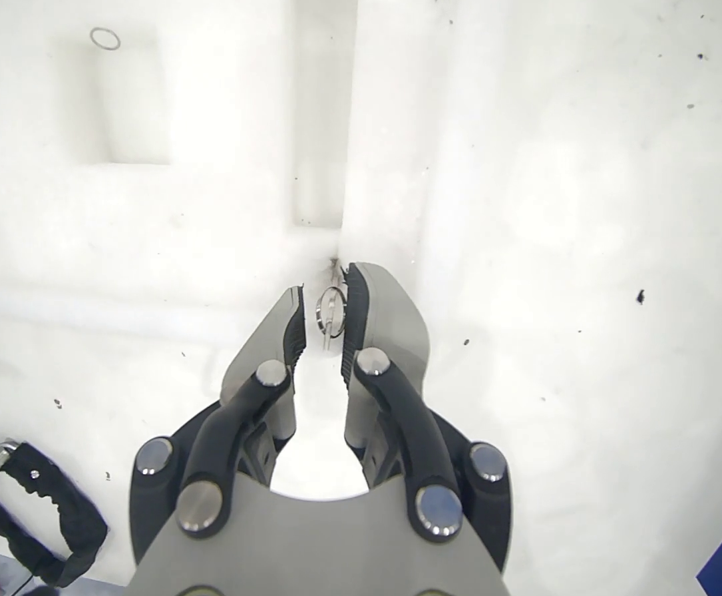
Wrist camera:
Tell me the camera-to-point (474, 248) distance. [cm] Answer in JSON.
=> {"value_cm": 16.7}
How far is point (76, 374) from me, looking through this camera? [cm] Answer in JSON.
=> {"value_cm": 21.2}
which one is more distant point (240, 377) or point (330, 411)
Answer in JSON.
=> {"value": "point (330, 411)"}
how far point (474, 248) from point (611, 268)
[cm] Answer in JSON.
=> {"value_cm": 7.2}
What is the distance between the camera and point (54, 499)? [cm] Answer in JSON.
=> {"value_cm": 25.2}
